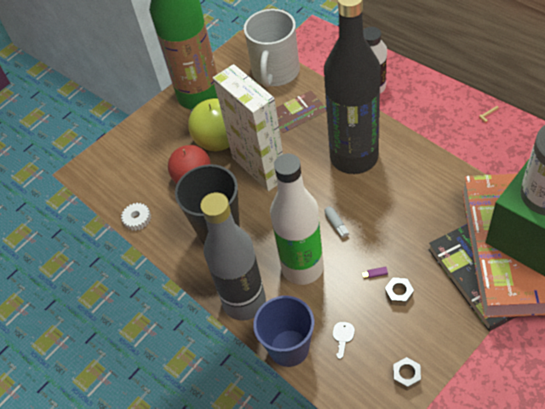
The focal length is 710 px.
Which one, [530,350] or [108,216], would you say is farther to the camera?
[108,216]

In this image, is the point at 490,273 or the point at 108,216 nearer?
the point at 490,273

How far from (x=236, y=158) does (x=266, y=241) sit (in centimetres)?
15.5

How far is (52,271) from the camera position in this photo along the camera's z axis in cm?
209.4

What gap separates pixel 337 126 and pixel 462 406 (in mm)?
406

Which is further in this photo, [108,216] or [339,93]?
[108,216]

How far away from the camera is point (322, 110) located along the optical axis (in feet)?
3.803

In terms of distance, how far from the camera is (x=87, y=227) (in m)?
2.170

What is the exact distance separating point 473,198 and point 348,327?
0.247 meters

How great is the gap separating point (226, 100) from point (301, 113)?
0.675 ft

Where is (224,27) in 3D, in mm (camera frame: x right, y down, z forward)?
(-176, -646, 2620)

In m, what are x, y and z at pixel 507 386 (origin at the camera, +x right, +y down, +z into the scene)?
(0.289, 0.224, 0.870)

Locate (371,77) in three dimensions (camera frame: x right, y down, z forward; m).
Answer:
(0.129, -0.166, 0.928)

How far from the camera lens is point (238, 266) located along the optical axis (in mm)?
848

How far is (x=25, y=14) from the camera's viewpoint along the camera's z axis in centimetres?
239.1

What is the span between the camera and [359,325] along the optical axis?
93.7 cm

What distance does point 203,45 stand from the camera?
3.596 feet

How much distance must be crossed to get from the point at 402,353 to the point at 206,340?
107.6cm

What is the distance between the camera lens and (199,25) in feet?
3.506

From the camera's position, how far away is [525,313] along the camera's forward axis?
899mm

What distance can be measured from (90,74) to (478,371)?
72.43 inches
